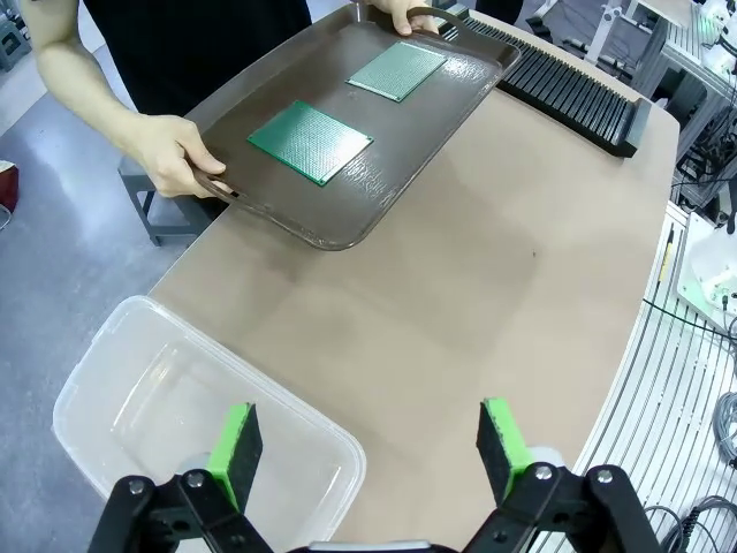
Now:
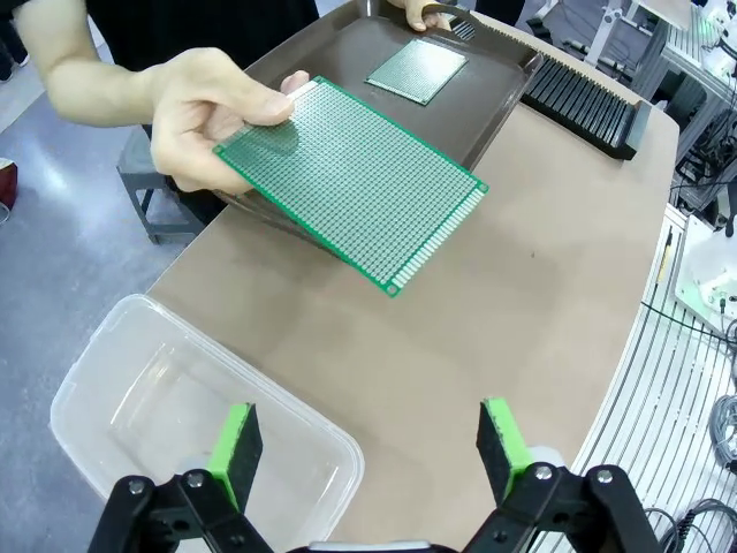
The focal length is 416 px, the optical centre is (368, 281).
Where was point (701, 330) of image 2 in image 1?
[704, 327]
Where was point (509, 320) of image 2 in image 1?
[510, 319]
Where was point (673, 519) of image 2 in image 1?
[677, 516]
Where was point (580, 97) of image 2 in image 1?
[581, 95]
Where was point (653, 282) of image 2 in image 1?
[655, 280]
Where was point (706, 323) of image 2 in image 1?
[708, 320]
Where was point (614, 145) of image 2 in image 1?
[614, 143]
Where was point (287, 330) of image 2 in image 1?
[288, 330]
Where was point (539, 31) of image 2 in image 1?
[539, 30]
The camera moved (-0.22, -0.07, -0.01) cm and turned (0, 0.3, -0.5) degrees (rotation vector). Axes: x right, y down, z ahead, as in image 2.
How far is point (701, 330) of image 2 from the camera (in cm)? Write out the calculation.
In image 1: (704, 327)
Lens distortion: too large to triangulate
Depth by eye ≈ 65.3 cm
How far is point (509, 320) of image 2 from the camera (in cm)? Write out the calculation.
In image 1: (510, 319)
Lens distortion: small
Corrected for the turn = (510, 319) rotated by (0, -0.3, 0.5) degrees = (507, 320)
Disparity in x = 507 − 509 = -2 px, too small to triangulate
Depth by eye ≈ 51.8 cm
